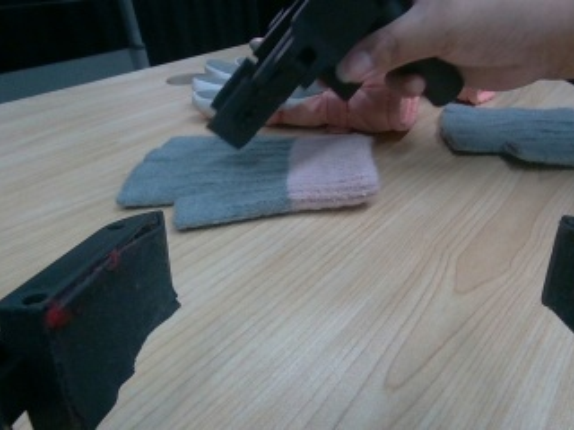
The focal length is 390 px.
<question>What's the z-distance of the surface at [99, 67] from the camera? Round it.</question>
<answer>156 cm.</answer>
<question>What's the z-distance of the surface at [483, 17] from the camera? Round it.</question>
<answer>19 cm.</answer>
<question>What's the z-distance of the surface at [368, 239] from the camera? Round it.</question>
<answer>20 cm.</answer>
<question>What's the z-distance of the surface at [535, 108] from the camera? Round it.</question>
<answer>34 cm.</answer>
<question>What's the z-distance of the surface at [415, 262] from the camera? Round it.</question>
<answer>19 cm.</answer>
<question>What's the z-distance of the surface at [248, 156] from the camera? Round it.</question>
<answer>27 cm.</answer>
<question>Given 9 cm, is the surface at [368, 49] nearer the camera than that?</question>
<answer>No.</answer>
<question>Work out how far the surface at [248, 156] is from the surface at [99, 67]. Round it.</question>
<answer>156 cm.</answer>
